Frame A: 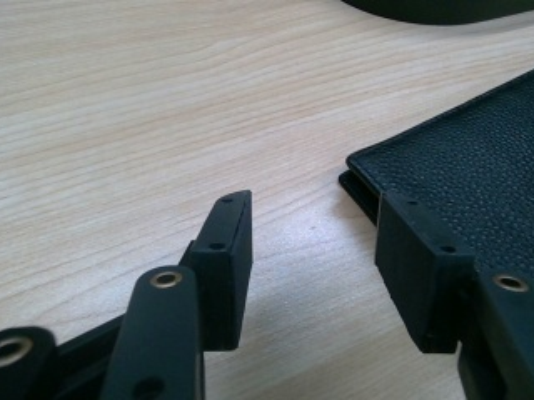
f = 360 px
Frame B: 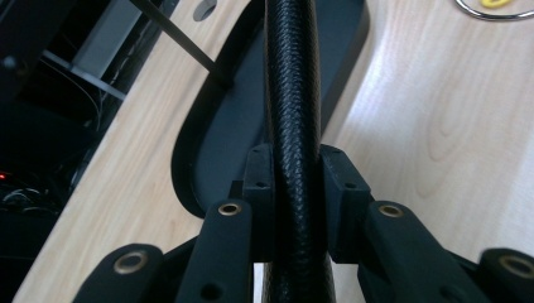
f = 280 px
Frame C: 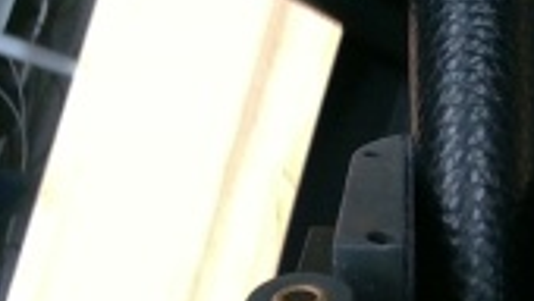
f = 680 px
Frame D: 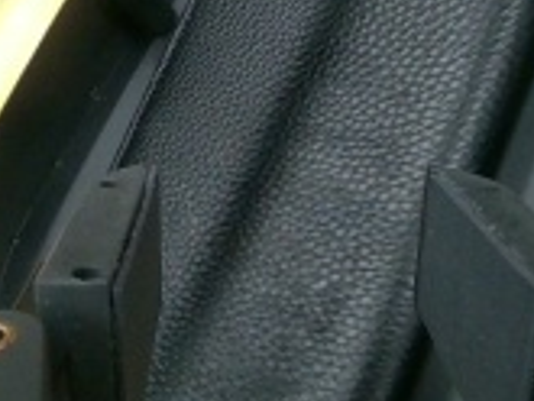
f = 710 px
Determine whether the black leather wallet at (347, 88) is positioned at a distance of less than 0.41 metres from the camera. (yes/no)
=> Yes.
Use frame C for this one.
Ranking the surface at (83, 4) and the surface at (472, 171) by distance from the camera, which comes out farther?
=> The surface at (83, 4).
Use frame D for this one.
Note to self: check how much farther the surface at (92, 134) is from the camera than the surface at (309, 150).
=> About 0.048 metres.
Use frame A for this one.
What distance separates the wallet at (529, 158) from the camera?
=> About 0.149 metres.
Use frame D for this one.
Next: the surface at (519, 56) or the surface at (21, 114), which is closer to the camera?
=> The surface at (519, 56).
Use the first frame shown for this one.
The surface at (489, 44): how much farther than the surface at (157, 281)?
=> About 0.142 metres.
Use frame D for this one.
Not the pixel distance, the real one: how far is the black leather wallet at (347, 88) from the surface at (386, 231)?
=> About 0.037 metres.
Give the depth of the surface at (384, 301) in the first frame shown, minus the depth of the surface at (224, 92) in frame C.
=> -0.164 metres.
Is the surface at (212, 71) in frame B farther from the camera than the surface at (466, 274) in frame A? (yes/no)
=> Yes.
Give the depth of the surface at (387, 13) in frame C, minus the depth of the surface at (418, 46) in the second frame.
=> -0.053 metres.
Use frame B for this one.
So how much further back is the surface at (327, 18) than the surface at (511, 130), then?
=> About 0.114 metres.
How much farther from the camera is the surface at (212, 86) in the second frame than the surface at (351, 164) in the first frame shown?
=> 0.179 metres.
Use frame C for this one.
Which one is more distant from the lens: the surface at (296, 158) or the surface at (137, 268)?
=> The surface at (137, 268).
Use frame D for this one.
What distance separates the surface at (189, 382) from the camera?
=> About 0.164 metres.
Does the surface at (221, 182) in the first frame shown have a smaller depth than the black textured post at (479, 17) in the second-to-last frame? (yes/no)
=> No.
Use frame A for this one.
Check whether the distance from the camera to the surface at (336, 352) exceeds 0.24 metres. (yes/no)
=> No.
